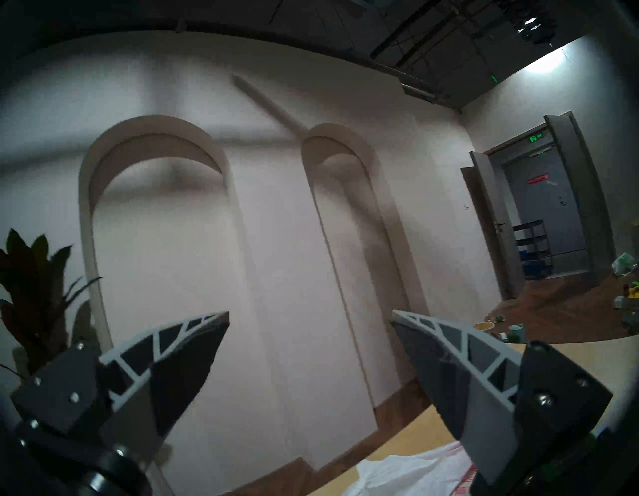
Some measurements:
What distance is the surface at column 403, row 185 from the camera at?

Approximately 216.1 cm

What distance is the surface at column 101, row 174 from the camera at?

Approximately 120.4 cm

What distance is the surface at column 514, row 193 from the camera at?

Approximately 493.4 cm

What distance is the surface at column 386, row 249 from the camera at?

Approximately 212.6 cm

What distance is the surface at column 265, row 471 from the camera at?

Approximately 125.2 cm

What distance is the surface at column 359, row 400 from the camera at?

Approximately 146.7 cm

